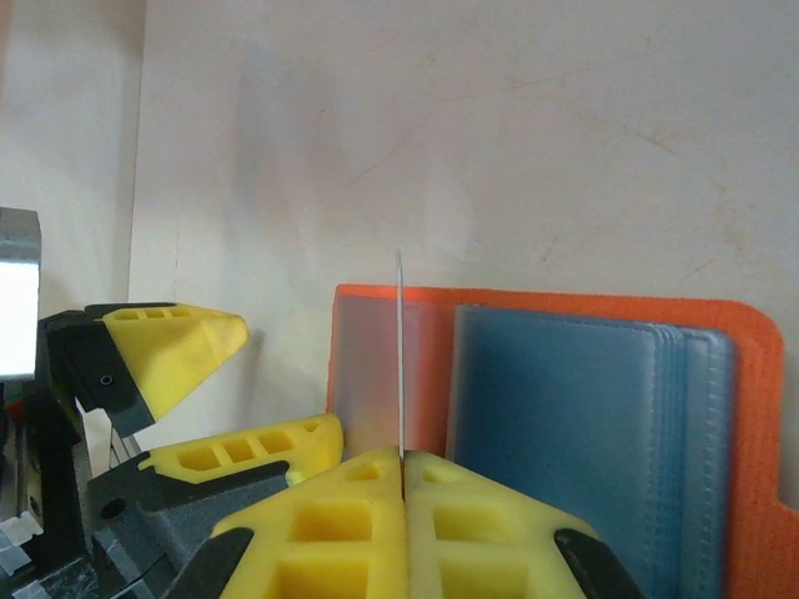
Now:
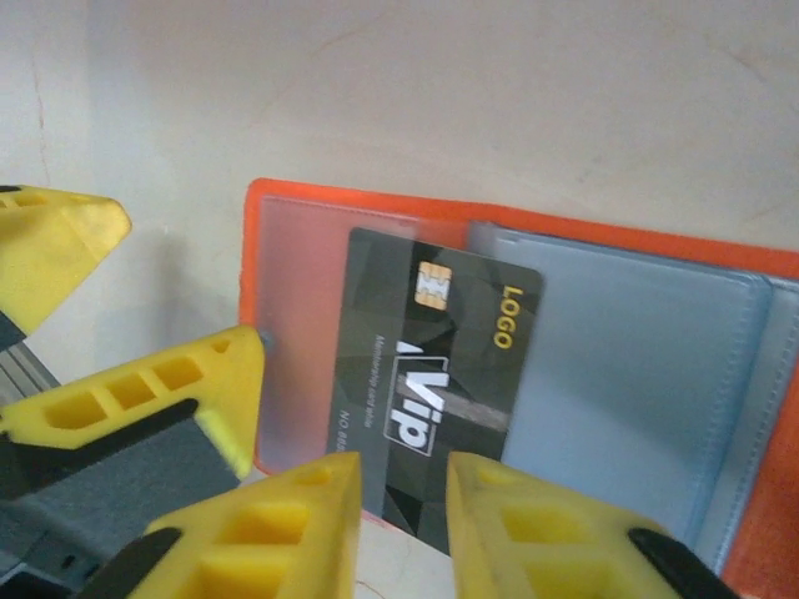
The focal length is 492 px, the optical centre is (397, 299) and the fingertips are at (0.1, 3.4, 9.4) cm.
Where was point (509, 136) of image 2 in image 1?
[488, 230]
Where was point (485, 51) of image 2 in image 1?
[464, 166]
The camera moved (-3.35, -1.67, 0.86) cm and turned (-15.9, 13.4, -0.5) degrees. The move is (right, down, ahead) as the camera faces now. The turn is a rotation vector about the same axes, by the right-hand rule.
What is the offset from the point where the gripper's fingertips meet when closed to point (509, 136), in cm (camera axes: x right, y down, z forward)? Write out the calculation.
Same point in image 1: (488, 230)
Lens distortion: small
With the camera's turn undone = (488, 230) rotated by (15.9, -13.4, 0.5) degrees = (375, 83)
Disparity in x = 375 - 509 = -134 px
Pixels from centre = 375 - 397 = -22 px
Depth = (focal length · move right - pixels from centre · move ahead) / disparity = (492 · (-3.35) - (-22) · 0.86) / (-134) = (-1648.2 - (-18.92)) / (-134) = -1629.28 / (-134) = 12.2 cm
Right of the camera = (x - centre x) · depth / focal length = (509 - 397) · 12.2 / 492 = 2.8 cm
Down from the camera = (y - centre y) · depth / focal length = (136 - 299) · 12.2 / 492 = -4.0 cm
From the fingertips = (right, down, depth) - fingertips = (2.8, -4.0, 12.2) - (0.1, 3.4, 9.4) = (2.7, -7.4, 2.8) cm
Would the fingertips close on that exact spot? no
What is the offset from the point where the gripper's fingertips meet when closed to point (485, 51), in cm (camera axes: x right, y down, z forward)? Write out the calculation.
Same point in image 1: (464, 166)
Lens distortion: small
With the camera's turn undone = (464, 166) rotated by (15.9, -13.4, 0.5) degrees = (351, 4)
Disparity in x = 351 - 485 = -134 px
Pixels from centre = 351 - 397 = -46 px
Depth = (focal length · move right - pixels from centre · move ahead) / disparity = (492 · (-3.35) - (-46) · 0.86) / (-134) = (-1648.2 - (-39.56)) / (-134) = -1608.64 / (-134) = 12.0 cm
Right of the camera = (x - centre x) · depth / focal length = (485 - 397) · 12.0 / 492 = 2.1 cm
Down from the camera = (y - centre y) · depth / focal length = (51 - 299) · 12.0 / 492 = -6.0 cm
From the fingertips = (right, down, depth) - fingertips = (2.1, -6.0, 12.0) - (0.1, 3.4, 9.4) = (2.0, -9.4, 2.6) cm
Would the fingertips close on that exact spot? no
